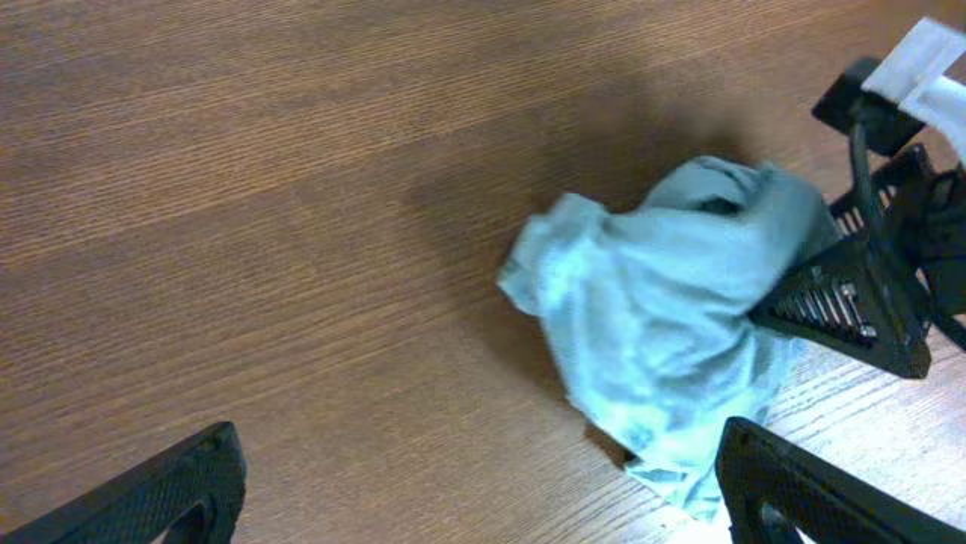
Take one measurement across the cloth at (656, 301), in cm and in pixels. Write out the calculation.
Real size ≈ 16.1 cm
Opposite edges: (592, 420), (732, 164)
Size in pixels = √((732 − 592)² + (420 − 164)²) = 292 px
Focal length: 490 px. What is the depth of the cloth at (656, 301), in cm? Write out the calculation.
Depth = focal length × real size / size in pixels = 490 × 16.1 / 292 = 27.0 cm
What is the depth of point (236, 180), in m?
0.26
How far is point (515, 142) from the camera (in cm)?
29.5
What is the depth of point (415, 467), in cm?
27.3
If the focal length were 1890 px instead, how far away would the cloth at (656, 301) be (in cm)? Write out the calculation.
Depth = focal length × real size / size in pixels = 1890 × 16.1 / 292 = 104.2 cm
